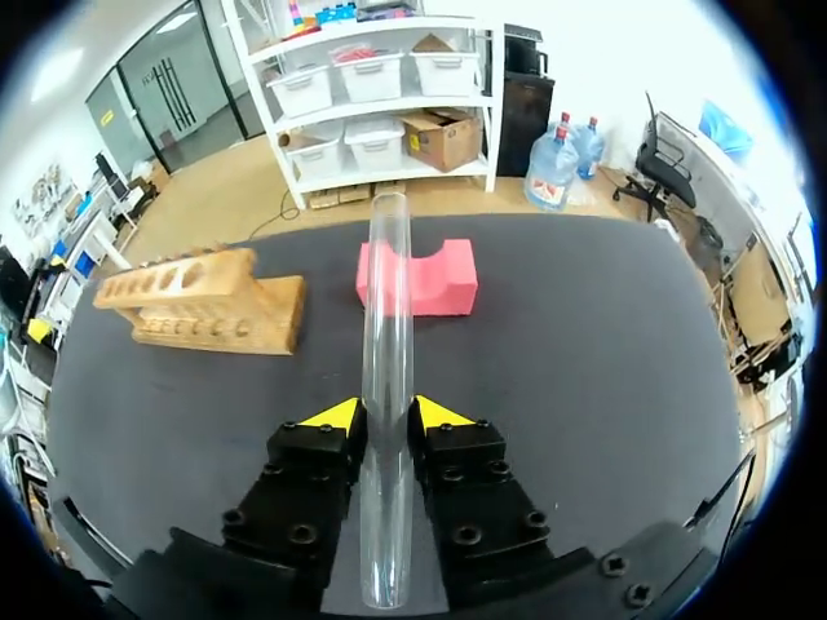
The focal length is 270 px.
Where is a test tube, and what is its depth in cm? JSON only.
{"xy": [385, 481], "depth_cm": 9.3}
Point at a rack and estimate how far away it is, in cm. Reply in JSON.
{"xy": [489, 103], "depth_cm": 98.9}
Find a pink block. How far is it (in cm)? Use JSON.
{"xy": [443, 278], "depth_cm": 18.4}
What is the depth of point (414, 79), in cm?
101.6
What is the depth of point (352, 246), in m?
0.257
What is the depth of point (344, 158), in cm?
135.8
